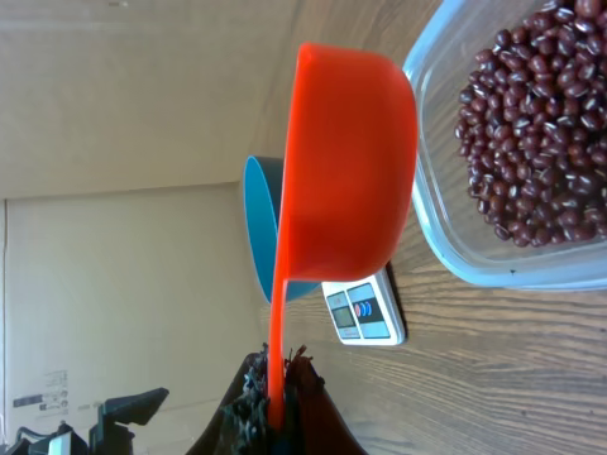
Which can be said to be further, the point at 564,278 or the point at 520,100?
the point at 520,100

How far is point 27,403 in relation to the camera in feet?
3.23

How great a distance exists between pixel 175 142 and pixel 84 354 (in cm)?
62.1

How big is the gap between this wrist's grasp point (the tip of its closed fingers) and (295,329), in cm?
71.7

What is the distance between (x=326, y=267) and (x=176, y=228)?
1.15 metres

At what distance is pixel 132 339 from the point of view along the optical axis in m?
1.10

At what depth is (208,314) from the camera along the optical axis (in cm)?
118.1

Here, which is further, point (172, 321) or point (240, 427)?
point (172, 321)

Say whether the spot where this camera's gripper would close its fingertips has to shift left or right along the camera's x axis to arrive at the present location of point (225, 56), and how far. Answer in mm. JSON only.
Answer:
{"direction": "left", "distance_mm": 116}

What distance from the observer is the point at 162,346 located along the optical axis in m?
1.12

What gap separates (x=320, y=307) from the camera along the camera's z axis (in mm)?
627

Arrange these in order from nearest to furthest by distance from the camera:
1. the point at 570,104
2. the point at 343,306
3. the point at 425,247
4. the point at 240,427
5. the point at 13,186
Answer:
the point at 240,427 → the point at 570,104 → the point at 425,247 → the point at 343,306 → the point at 13,186

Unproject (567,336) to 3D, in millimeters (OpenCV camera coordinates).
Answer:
(141, 59, 224)

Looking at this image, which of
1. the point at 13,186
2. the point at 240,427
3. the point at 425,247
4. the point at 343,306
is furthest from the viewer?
the point at 13,186

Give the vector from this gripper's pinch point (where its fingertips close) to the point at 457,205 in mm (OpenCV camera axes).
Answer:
(80, -45, 111)

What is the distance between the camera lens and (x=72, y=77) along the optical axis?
60.1cm

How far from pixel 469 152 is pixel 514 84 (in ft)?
0.12

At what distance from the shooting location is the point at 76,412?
102.0cm

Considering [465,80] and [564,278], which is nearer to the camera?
[564,278]

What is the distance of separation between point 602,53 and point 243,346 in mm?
1159

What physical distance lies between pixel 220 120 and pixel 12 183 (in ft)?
1.83

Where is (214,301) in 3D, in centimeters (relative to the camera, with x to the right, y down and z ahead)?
(-26.2, 21.7, 119.3)

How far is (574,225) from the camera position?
167 mm

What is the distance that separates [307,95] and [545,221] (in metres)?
0.13

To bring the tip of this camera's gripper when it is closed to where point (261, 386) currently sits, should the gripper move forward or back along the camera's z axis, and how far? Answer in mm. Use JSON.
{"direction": "back", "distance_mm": 20}

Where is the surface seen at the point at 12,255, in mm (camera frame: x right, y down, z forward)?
(-760, 75, 1033)

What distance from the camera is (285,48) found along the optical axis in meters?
0.62
